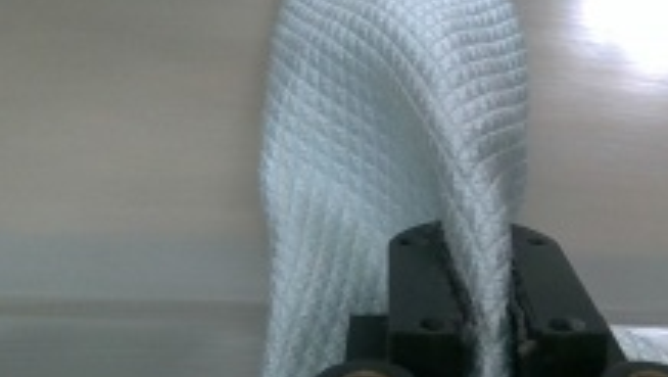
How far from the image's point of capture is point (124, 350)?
0.391 ft

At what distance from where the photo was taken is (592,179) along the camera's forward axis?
0.136 meters

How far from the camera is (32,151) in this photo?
146mm

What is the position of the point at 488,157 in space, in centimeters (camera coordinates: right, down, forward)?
(2.2, -0.4, 9.5)

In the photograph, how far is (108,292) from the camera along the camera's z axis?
4.95 inches

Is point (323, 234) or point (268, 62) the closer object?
point (323, 234)

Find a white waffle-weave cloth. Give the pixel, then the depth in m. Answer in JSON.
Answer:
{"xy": [396, 75], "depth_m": 0.107}

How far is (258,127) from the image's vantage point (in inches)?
5.58

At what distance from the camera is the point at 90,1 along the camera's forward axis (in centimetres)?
17.1

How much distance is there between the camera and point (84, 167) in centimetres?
14.3

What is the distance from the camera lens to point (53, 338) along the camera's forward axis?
0.121 metres

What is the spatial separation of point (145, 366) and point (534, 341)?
0.072 meters

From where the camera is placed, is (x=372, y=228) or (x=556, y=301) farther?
(x=372, y=228)

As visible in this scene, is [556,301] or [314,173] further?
[314,173]

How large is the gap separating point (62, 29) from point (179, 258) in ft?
0.230

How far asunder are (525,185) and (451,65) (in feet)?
0.136

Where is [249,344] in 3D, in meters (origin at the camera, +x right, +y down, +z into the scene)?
(-0.013, 0.025, 0.105)
